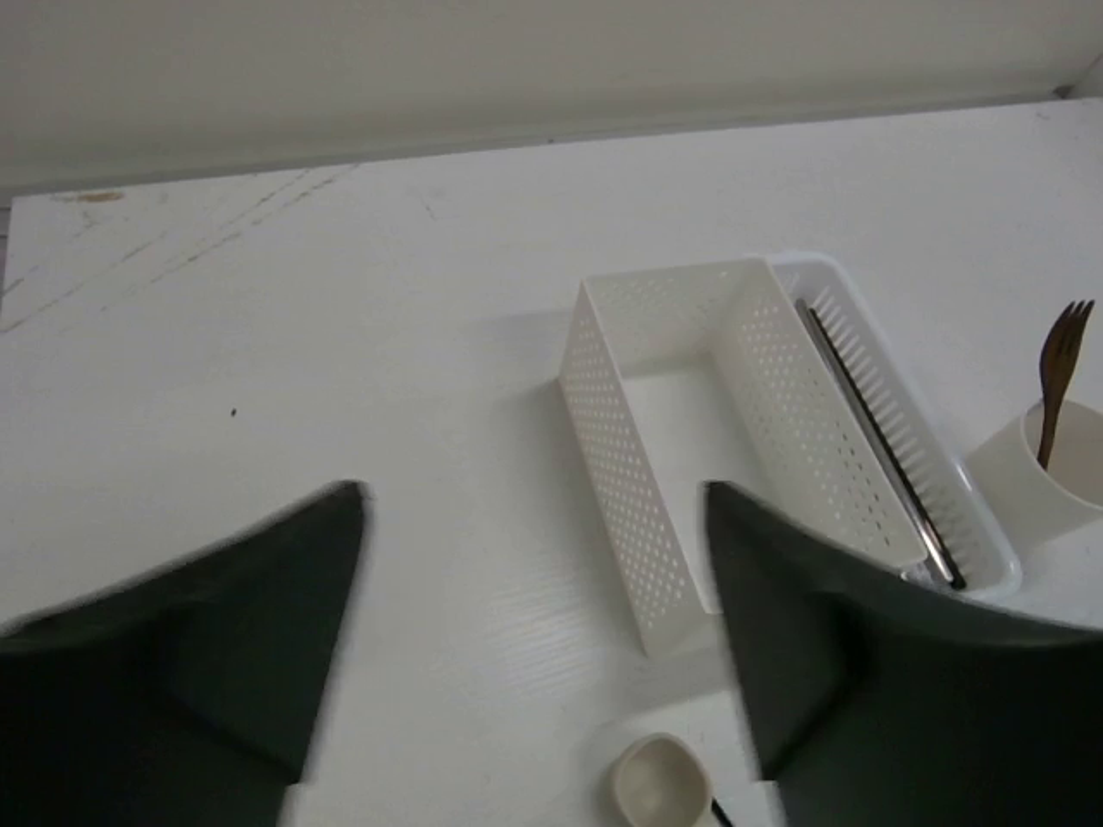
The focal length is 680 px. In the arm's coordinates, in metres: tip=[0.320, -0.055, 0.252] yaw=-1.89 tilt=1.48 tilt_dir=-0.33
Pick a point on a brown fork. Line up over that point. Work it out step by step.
Brown fork: pixel (1065, 335)
Spot straight below the gripper: (484, 712)
Gap right in the image ≈ 0.317 m
Gap up in the image ≈ 0.185 m
Image right, in the arm's axes = (cos(yaw), sin(yaw)) = (cos(-1.89), sin(-1.89)) = (-0.314, -0.949)
Image up, in the arm's axes = (-sin(yaw), cos(yaw)) = (0.949, -0.314)
Move = gap right × image right + gap up × image up = 0.317 × (-0.314, -0.949) + 0.185 × (0.949, -0.314) = (0.076, -0.359) m
New position = tip + move = (0.320, -0.055) + (0.076, -0.359) = (0.396, -0.414) m
Length of the move = √(0.076² + (-0.359)²) = 0.367 m
Lined up to begin with (within 0.02 m)? 0.367 ≥ 0.02, so no
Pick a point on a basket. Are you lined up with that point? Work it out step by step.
Basket: pixel (695, 378)
Spot straight below the gripper: (484, 712)
Gap right in the image ≈ 0.135 m
Gap up in the image ≈ 0.222 m
Image right, in the arm's axes = (cos(yaw), sin(yaw)) = (cos(-1.89), sin(-1.89)) = (-0.314, -0.949)
Image up, in the arm's axes = (-sin(yaw), cos(yaw)) = (0.949, -0.314)
Move = gap right × image right + gap up × image up = 0.135 × (-0.314, -0.949) + 0.222 × (0.949, -0.314) = (0.168, -0.198) m
New position = tip + move = (0.320, -0.055) + (0.168, -0.198) = (0.488, -0.253) m
Length of the move = √(0.168² + (-0.198)²) = 0.260 m
Lined up (within 0.02 m)? 0.260 ≥ 0.02, so no
